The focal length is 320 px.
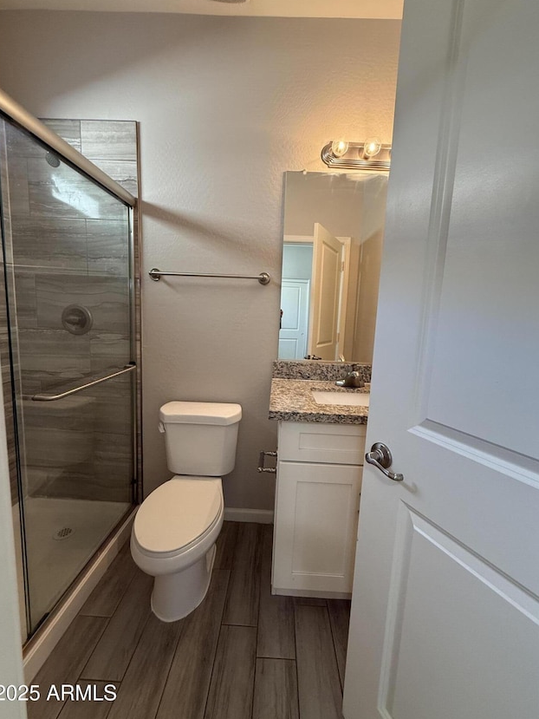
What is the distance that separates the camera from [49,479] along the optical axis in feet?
4.73

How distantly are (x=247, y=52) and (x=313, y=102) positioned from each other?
15.8 inches

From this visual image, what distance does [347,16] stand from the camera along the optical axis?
1514mm

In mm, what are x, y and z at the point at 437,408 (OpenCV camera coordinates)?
(351, 101, 667)

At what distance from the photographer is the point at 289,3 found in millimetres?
1449

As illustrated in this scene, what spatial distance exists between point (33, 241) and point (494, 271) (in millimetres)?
1610

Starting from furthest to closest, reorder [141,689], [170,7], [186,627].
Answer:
1. [170,7]
2. [186,627]
3. [141,689]

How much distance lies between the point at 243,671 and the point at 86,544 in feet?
2.95

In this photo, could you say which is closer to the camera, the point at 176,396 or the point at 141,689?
the point at 141,689

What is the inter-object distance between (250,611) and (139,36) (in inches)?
107

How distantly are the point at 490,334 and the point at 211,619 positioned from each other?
148 cm

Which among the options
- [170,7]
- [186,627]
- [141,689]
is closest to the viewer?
[141,689]

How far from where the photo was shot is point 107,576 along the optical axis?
152 cm

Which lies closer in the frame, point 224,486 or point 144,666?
point 144,666

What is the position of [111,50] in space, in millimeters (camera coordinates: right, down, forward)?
(-791, -1543, 1575)

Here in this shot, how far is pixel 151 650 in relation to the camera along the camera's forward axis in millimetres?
1182

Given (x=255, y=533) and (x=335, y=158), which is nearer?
(x=335, y=158)

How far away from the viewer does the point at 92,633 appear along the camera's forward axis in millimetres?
1244

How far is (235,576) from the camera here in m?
1.53

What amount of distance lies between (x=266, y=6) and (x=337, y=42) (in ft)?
1.21

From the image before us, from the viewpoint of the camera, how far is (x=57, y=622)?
1.22 metres

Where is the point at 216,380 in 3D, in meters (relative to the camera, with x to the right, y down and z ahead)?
(-0.31, 0.12, 1.83)

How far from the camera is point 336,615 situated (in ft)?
4.49
